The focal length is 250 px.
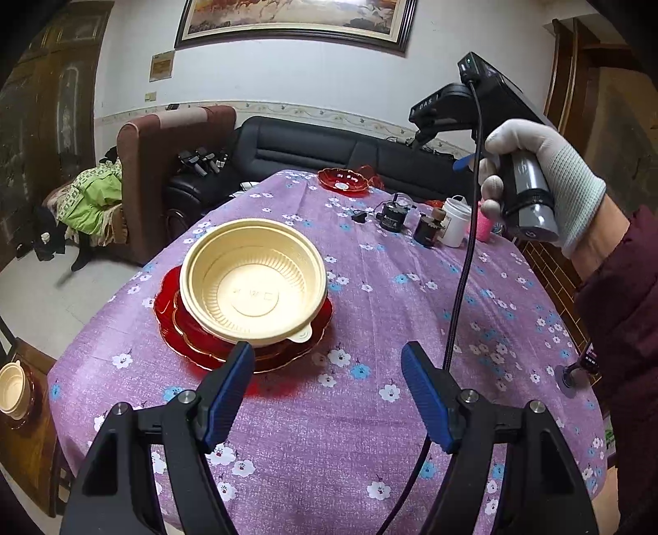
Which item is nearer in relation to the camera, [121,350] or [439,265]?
[121,350]

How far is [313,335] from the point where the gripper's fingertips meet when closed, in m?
0.129

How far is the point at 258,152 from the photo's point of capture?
153.0cm

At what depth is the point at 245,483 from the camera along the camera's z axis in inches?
5.93

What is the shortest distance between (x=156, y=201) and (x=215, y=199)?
366mm

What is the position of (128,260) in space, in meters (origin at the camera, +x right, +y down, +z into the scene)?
(-1.360, -0.116, 1.320)

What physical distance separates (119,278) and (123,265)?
134 mm

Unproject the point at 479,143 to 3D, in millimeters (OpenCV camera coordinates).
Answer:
(123, -109, 158)

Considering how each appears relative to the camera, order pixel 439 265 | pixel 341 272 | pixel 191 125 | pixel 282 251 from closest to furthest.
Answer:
pixel 282 251, pixel 341 272, pixel 439 265, pixel 191 125

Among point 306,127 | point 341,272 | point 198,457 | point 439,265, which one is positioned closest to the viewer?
point 198,457

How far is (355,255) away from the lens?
476mm

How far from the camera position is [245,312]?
0.863 ft

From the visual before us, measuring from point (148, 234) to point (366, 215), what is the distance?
1315mm

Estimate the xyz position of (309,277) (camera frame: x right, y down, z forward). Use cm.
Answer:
(-2.0, 0.1, 27.7)

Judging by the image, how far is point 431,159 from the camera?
1.495 metres

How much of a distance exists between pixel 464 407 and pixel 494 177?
0.167 m

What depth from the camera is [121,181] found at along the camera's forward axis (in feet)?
3.466

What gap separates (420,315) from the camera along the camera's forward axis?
37.1cm

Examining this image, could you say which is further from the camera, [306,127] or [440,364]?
[306,127]

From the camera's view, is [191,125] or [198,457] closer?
[198,457]

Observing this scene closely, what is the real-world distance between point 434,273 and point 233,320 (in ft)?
1.308

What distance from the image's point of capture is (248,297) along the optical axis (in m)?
0.275

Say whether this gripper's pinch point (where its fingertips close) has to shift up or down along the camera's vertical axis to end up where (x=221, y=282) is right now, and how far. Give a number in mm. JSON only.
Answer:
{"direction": "up", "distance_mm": 29}

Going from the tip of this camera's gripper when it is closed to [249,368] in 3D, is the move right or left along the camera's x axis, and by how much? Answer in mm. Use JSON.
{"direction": "left", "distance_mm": 35}

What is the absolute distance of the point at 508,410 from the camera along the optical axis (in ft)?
0.211

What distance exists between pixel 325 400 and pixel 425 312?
8.41 inches

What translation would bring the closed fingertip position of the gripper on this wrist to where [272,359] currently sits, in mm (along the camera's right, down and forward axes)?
(-54, 45, 102)
